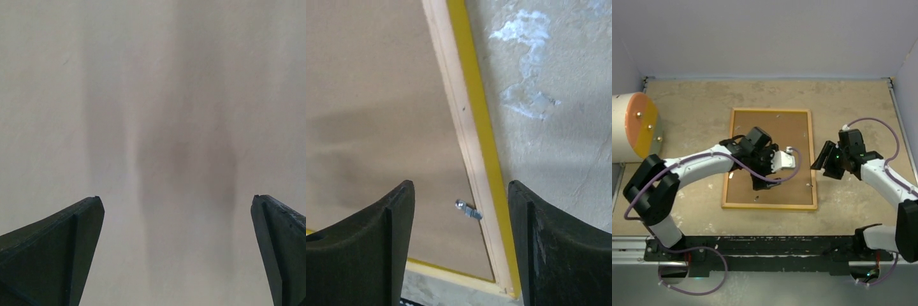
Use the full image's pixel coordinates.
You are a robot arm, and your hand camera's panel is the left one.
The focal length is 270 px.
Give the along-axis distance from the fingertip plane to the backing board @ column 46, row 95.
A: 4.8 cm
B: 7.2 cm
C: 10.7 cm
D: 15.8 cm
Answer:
B
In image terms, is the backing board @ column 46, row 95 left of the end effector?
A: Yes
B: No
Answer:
A
